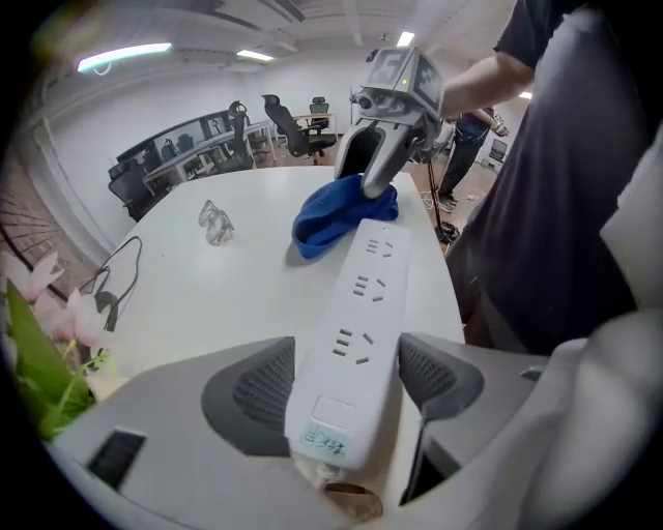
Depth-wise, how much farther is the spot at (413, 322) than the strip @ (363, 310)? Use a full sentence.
The additional distance from the camera to the spot at (413, 322), beyond the strip @ (363, 310), is 0.023 metres.
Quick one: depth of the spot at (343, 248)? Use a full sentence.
The camera sees the spot at (343, 248) at a depth of 0.180 metres.
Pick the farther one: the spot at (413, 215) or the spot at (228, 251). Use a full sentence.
Comparing the spot at (413, 215) with the spot at (228, 251), the object at greater depth is the spot at (413, 215).
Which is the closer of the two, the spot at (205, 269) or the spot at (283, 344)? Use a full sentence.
Checking the spot at (205, 269) against the spot at (283, 344), the one with less depth is the spot at (283, 344).
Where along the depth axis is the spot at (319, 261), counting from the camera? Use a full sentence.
From where the picture was taken, the spot at (319, 261) is about 0.169 metres away.
